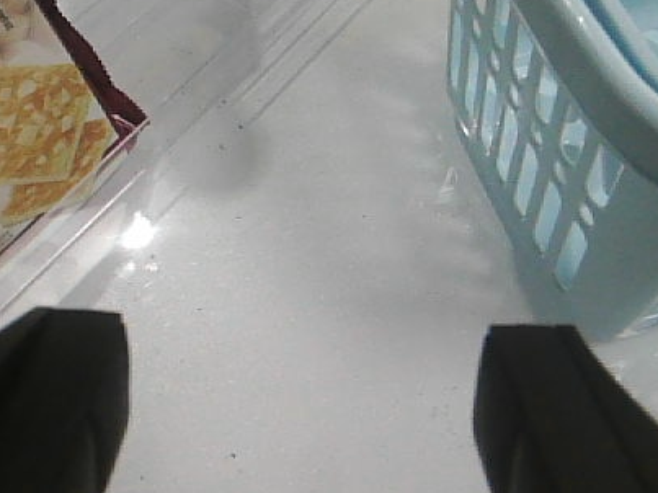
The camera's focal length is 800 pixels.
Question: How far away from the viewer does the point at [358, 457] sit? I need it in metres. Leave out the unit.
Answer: 0.339

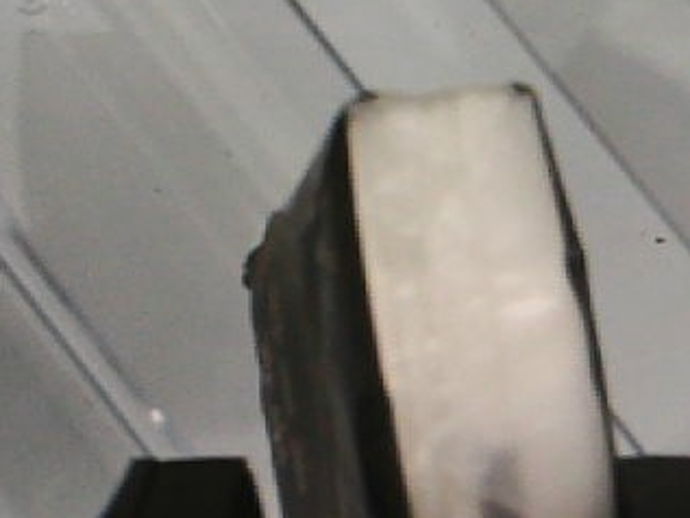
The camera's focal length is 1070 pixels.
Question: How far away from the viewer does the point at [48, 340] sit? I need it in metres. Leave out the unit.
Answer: 0.248

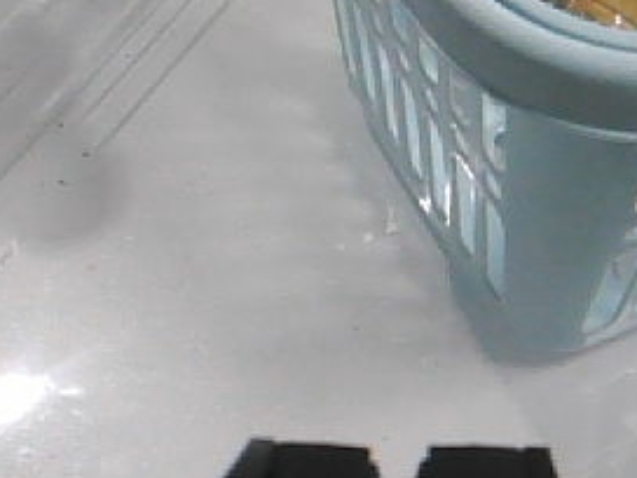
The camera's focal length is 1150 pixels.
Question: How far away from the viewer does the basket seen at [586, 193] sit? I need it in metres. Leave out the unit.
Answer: 0.302

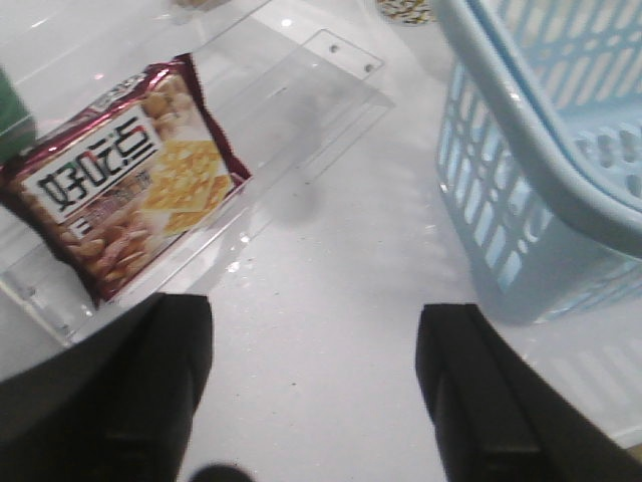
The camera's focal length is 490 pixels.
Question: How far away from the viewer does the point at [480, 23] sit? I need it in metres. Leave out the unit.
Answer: 0.247

